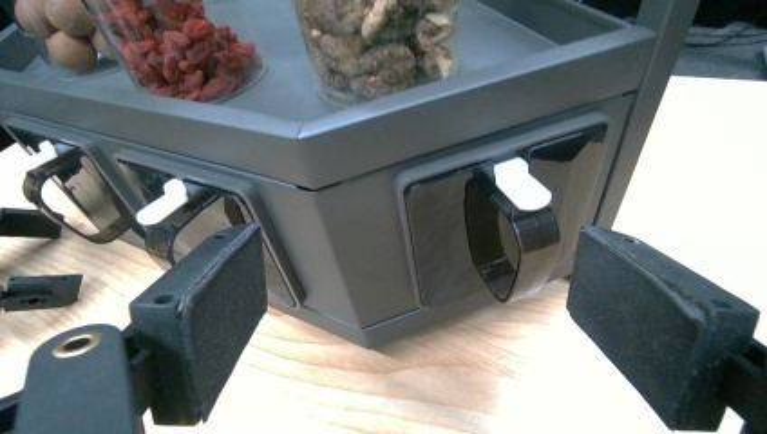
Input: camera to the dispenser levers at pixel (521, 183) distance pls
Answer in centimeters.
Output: 13.6 cm
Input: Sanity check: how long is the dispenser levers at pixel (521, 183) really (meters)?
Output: 0.023 m
